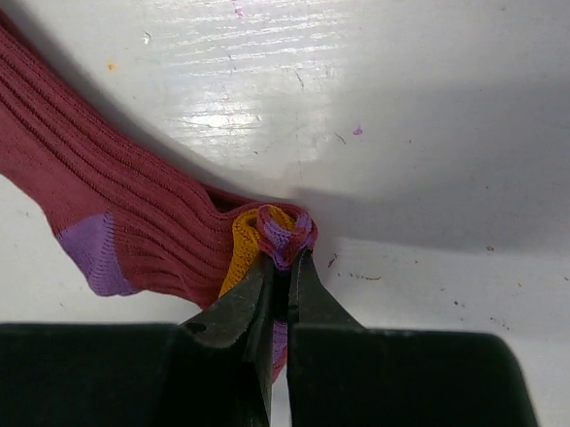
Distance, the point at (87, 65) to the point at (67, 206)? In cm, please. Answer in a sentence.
The vector from the point at (87, 65) to the point at (67, 206) has a length of 7.7 cm.
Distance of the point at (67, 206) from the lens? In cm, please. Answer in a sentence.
The distance from the camera to the point at (67, 206) is 19.4 cm.
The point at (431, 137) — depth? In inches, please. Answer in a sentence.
From the viewpoint of this photo, the point at (431, 137) is 4.9 in away.
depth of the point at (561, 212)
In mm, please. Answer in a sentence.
The range from the camera to the point at (561, 212) is 125 mm.
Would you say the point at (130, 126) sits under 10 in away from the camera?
yes
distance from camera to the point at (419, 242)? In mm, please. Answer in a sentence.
Relative to the camera, the point at (419, 242) sits at a depth of 148 mm.
